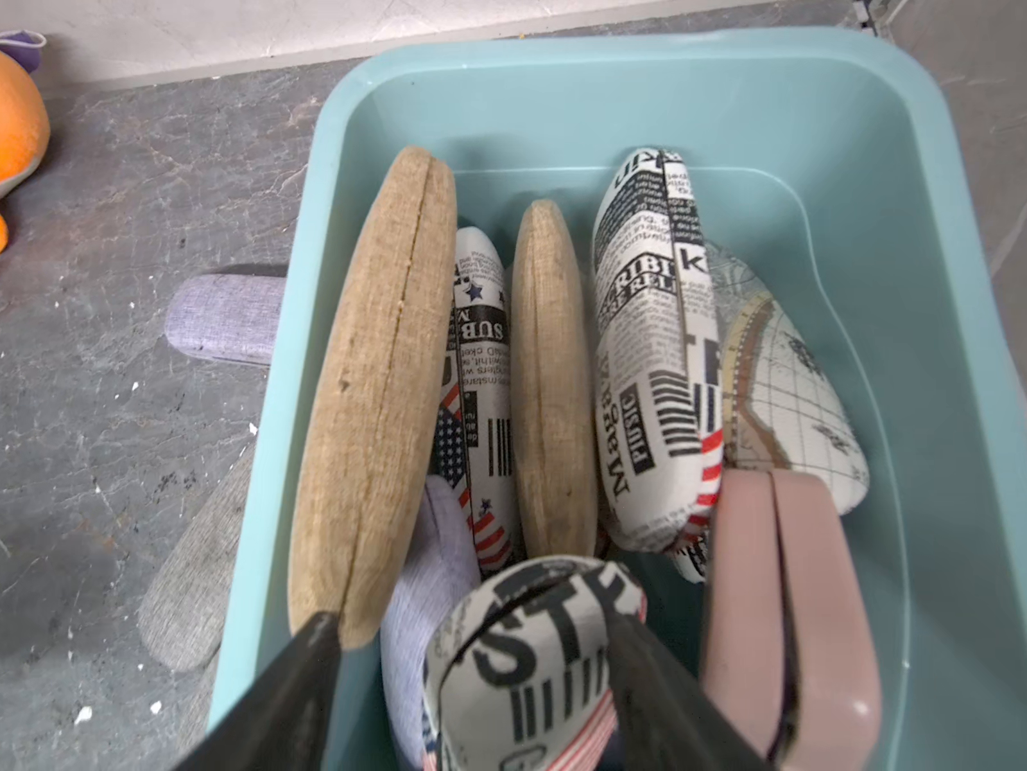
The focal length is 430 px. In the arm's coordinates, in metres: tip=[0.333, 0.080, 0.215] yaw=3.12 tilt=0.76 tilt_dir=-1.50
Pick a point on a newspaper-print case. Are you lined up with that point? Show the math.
Newspaper-print case: at (526, 667)
Going straight down, the gripper lands at: (482, 632)
Offset right in the image ≈ 0.009 m
Offset up in the image ≈ -0.006 m
Image right, in the arm's axes = (cos(yaw), sin(yaw)) = (cos(3.12), sin(3.12)) = (-1.000, 0.022)
Image up, in the arm's axes = (-sin(yaw), cos(yaw)) = (-0.022, -1.000)
Move = offset right × image right + offset up × image up = 0.009 × (-1.000, 0.022) + (-0.006) × (-0.022, -1.000) = (-0.009, 0.006) m
Target = tip + move = (0.333, 0.080) + (-0.009, 0.006) = (0.324, 0.086) m
Length of the move = √((-0.009)² + 0.006²) = 0.011 m
Lined up (within 0.02 m)? 0.011 < 0.02, so yes
